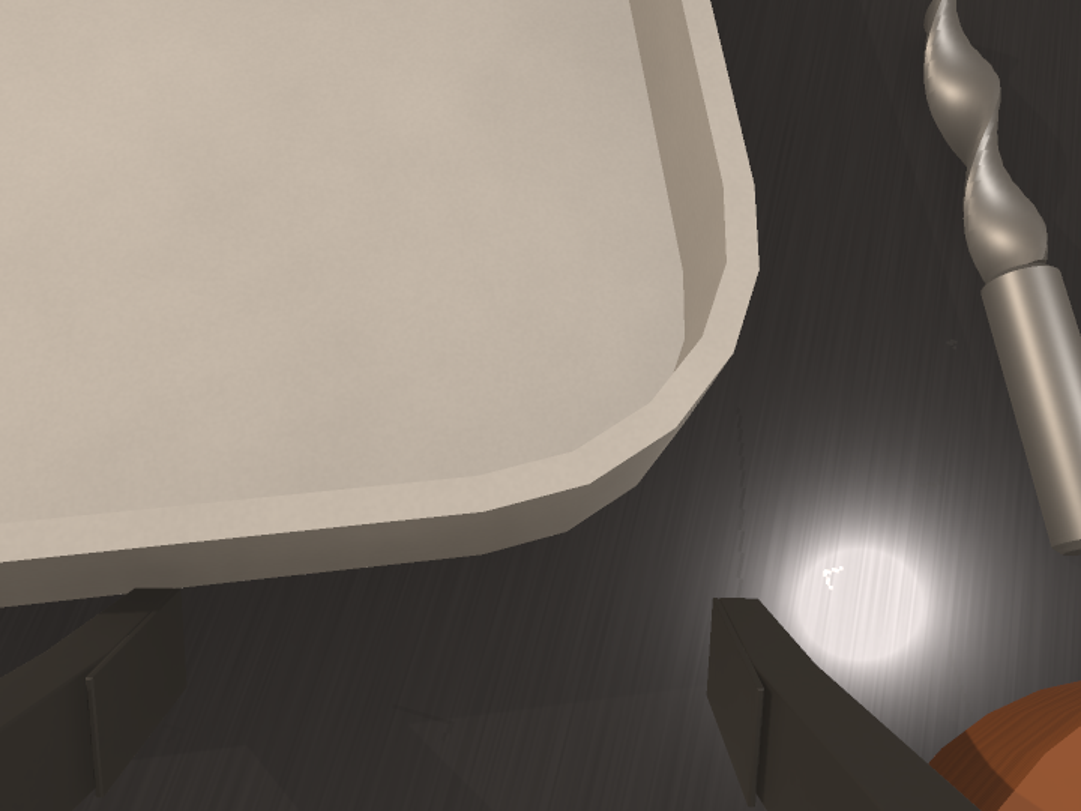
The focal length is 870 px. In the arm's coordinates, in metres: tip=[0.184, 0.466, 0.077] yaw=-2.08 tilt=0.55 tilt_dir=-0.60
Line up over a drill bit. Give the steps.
Drill bit: pixel (1012, 275)
Going straight down, the gripper lands at: (450, 650)
Error right in the image ≈ 0.087 m
Error up in the image ≈ 0.059 m
Image right, in the arm's axes = (cos(yaw), sin(yaw)) = (cos(-2.08), sin(-2.08)) = (-0.487, -0.873)
Image up, in the arm's axes = (-sin(yaw), cos(yaw)) = (0.873, -0.487)
Move = error right · image right + error up · image up = 0.087 · (-0.487, -0.873) + 0.059 · (0.873, -0.487) = (0.009, -0.105) m
New position = tip + move = (0.184, 0.466) + (0.009, -0.105) = (0.193, 0.361) m
Distance to move = √(0.009² + (-0.105)²) = 0.105 m
Lined up before the move (within 0.02 m)? 0.105 ≥ 0.02, so no
